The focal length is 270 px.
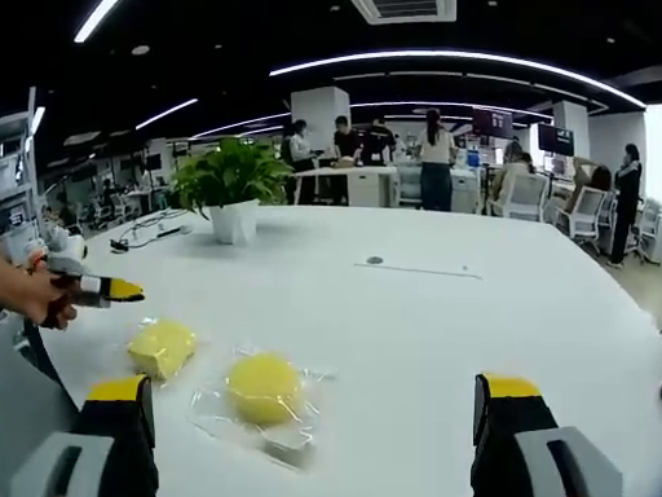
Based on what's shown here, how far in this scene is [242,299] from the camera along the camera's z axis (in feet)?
1.617

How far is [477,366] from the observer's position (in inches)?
11.36

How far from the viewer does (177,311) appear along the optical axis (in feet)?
1.492

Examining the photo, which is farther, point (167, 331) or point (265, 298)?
point (265, 298)

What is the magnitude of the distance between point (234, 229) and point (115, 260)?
50.6cm

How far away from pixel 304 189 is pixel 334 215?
2952 mm

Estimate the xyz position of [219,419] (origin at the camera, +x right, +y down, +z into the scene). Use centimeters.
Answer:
(-11.9, 18.5, 23.4)

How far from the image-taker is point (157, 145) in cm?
499.1

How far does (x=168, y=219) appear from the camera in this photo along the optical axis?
1372mm

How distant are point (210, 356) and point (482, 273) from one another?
0.557 metres

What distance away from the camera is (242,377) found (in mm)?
256

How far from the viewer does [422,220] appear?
39.18 inches

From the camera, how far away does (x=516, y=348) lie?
0.305 metres

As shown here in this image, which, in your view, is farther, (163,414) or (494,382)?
(163,414)

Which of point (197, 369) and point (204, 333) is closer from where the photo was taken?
point (197, 369)

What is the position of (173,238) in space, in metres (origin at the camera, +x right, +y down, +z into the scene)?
(-0.637, -0.046, 0.980)

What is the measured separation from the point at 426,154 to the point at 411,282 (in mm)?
2409

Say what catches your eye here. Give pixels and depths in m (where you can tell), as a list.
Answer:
- round yellow silicone block [264, 386]: 0.244 m
- small dark disc [375, 260]: 0.644 m
- crinkled clear bag [285, 436]
